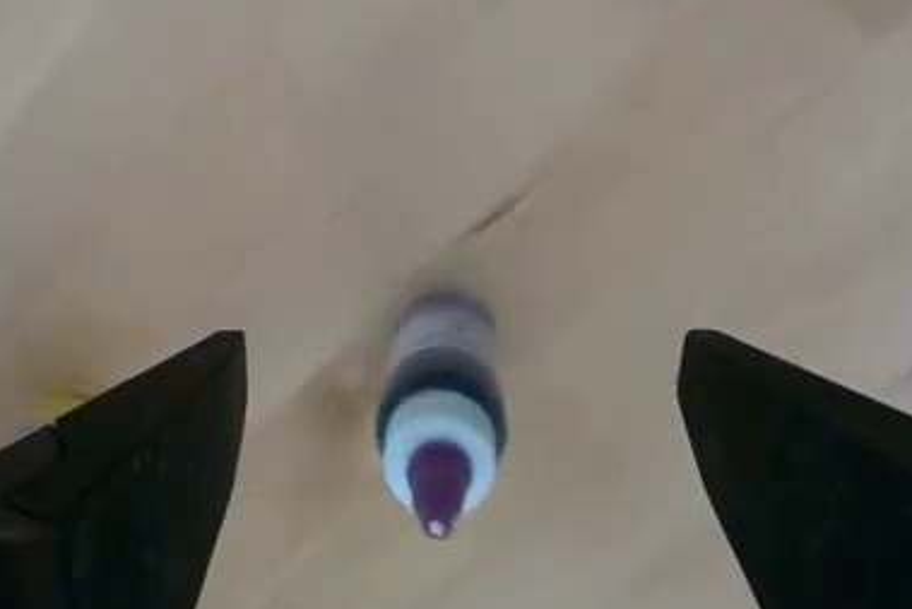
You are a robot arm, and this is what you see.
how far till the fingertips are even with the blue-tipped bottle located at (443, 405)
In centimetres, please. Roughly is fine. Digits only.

7

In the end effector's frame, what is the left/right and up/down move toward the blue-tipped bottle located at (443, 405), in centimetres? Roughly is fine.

right by 1 and down by 5

